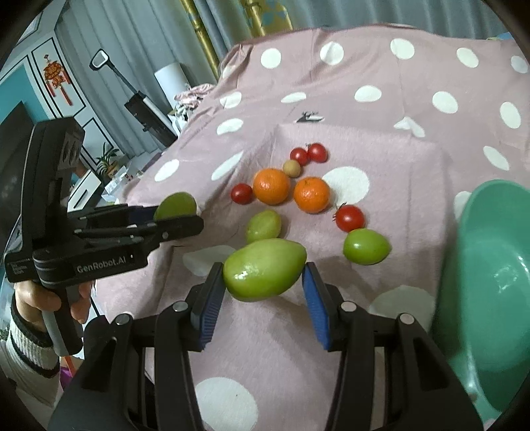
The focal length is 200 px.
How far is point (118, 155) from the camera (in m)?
1.845
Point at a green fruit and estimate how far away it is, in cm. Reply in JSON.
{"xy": [262, 270], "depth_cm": 10.2}
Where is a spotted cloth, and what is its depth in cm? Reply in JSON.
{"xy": [418, 117], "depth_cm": 28.1}
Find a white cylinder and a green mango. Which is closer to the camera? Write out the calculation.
White cylinder: at (170, 77), depth ~ 85.4 cm
Green mango: at (265, 225), depth ~ 20.8 cm
Compare the depths: 20.8 < 85.4
Answer: green mango
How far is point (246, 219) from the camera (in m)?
0.261
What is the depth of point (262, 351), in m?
0.137
